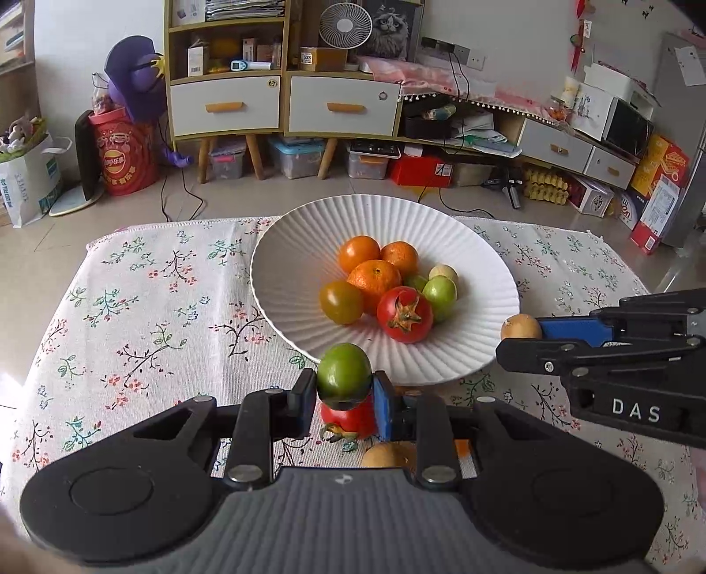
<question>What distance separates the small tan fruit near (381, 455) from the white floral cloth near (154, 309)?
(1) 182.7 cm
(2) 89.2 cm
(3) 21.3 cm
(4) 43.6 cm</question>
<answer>(3)</answer>
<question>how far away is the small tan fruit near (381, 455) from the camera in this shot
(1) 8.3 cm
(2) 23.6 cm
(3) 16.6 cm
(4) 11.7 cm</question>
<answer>(3)</answer>
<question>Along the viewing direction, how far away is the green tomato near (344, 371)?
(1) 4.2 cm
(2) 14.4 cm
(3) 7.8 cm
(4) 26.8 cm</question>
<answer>(2)</answer>
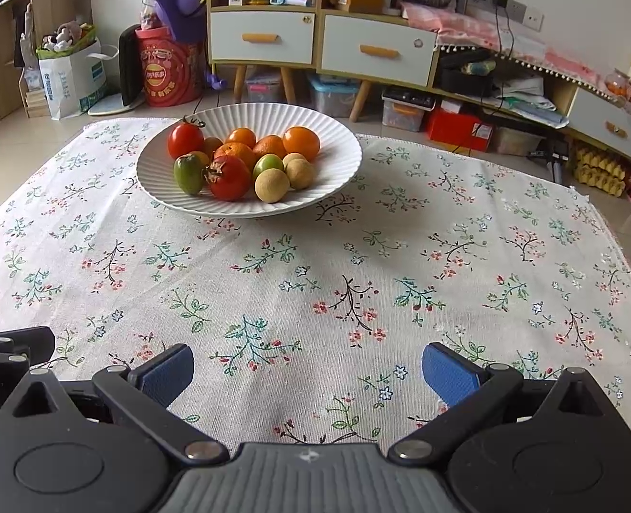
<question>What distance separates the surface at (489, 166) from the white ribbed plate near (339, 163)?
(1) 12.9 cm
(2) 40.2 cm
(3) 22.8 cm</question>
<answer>(3)</answer>
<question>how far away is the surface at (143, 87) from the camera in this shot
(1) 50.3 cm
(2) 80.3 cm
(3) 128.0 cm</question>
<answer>(3)</answer>
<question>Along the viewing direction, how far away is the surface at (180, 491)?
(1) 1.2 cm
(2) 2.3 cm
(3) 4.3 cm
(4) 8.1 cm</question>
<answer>(3)</answer>
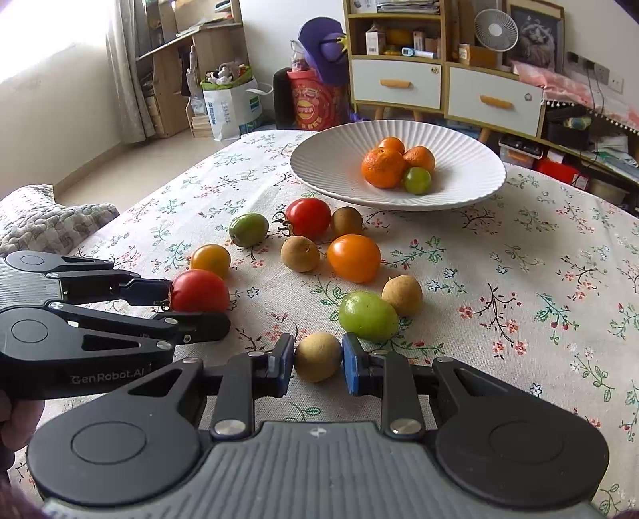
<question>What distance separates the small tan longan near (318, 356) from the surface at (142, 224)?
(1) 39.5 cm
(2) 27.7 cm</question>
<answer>(2)</answer>
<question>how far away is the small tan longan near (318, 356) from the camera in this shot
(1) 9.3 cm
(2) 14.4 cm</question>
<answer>(2)</answer>
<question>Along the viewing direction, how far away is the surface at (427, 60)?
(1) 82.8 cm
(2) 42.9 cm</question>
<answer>(1)</answer>
